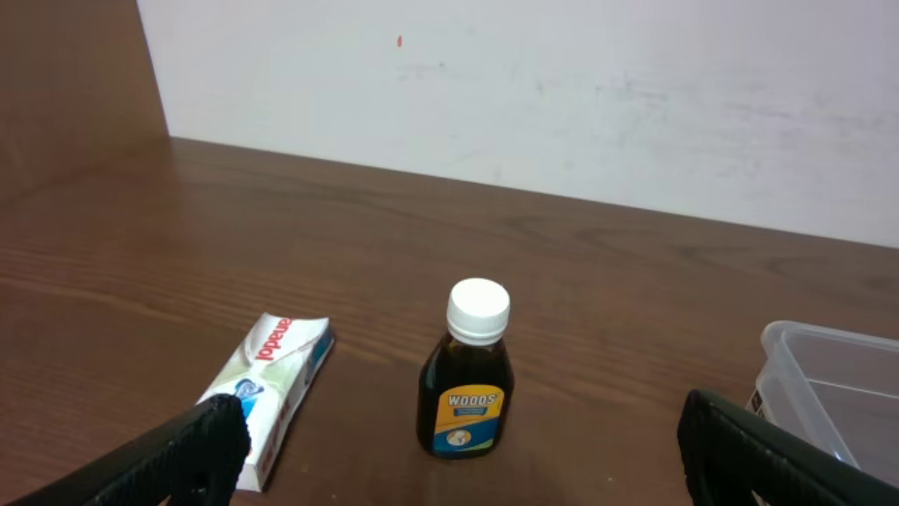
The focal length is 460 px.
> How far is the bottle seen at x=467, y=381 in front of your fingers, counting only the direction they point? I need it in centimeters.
~10.9 centimeters
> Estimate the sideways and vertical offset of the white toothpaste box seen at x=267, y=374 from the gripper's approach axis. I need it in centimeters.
11.0 centimeters to the left, 11.0 centimeters down
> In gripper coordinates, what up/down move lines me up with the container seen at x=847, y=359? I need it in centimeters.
8.3 centimeters down
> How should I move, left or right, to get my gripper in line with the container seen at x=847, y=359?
right
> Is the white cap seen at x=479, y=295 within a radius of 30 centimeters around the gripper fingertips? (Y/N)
Y
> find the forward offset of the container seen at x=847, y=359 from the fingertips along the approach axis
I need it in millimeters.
~121 millimeters
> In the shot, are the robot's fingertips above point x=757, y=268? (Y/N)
N
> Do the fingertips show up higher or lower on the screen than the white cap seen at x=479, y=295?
lower
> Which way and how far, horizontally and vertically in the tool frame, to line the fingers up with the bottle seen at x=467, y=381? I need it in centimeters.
0.7 centimeters to the right, 8.8 centimeters down
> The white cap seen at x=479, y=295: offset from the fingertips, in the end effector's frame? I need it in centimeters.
1.3 centimeters to the right, 4.3 centimeters down, 11.9 centimeters forward
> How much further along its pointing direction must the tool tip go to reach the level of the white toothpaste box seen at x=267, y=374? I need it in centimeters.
~14.0 centimeters
